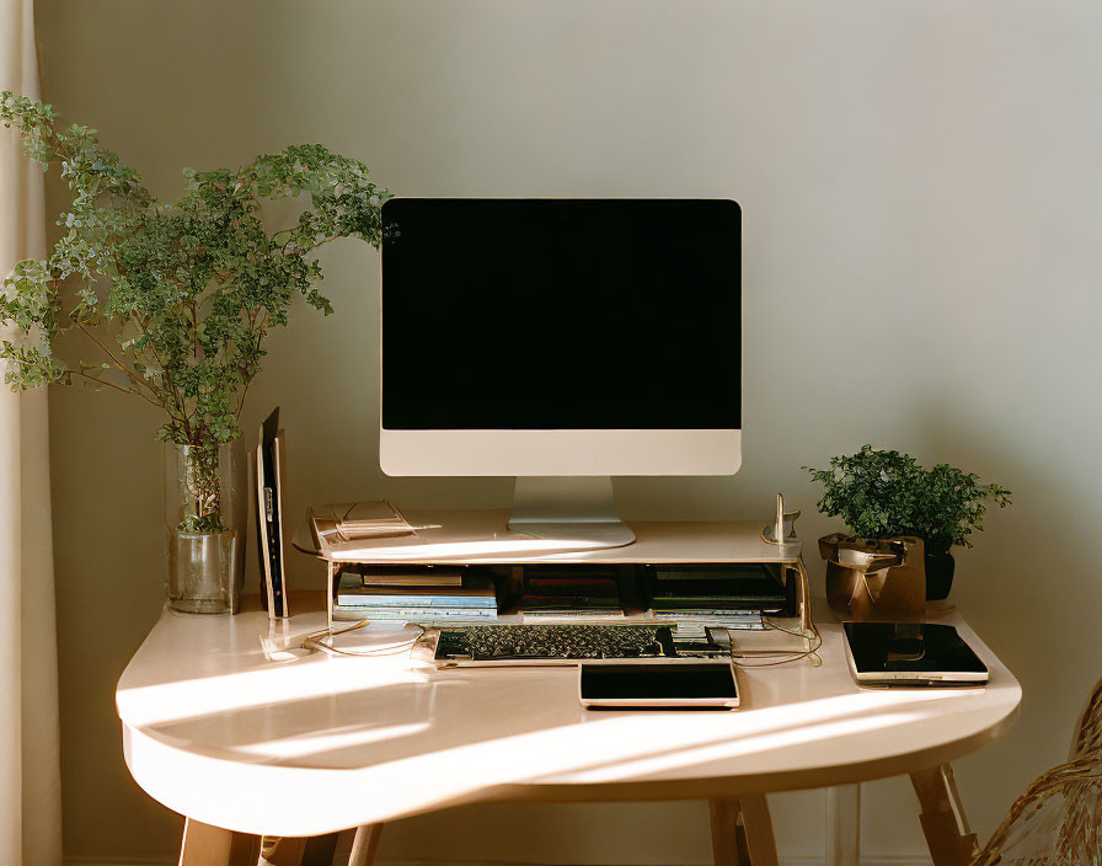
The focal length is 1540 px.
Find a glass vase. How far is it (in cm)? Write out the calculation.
Position in the image: (206, 527)
Opposite edges: (204, 613), (206, 444)
Apparent size = √((206 − 204)² + (613 − 444)²) = 169 px
True size ≈ 25.1 cm
Depth = focal length × true size ÷ apparent size = 1540 × 25.1 ÷ 169 = 228.7 cm
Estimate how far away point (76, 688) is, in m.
2.63
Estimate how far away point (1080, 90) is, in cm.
253.2
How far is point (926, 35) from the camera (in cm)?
252.7
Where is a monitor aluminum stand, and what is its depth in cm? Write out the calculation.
Position in the image: (568, 511)
Opposite edges: (513, 497), (634, 533)
Apparent size = √((634 − 513)² + (533 − 497)²) = 126 px
True size ≈ 19.3 cm
Depth = focal length × true size ÷ apparent size = 1540 × 19.3 ÷ 126 = 235.9 cm
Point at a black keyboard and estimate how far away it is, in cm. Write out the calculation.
Position in the image: (554, 642)
Opposite edges: (438, 642), (672, 640)
Apparent size = √((672 − 438)² + (642 − 640)²) = 234 px
True size ≈ 32.3 cm
Depth = focal length × true size ÷ apparent size = 1540 × 32.3 ÷ 234 = 212.6 cm
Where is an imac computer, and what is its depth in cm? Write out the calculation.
Position in the image: (560, 348)
Opposite edges: (383, 341), (739, 356)
Apparent size = √((739 − 383)² + (356 − 341)²) = 356 px
True size ≈ 52.9 cm
Depth = focal length × true size ÷ apparent size = 1540 × 52.9 ÷ 356 = 228.8 cm
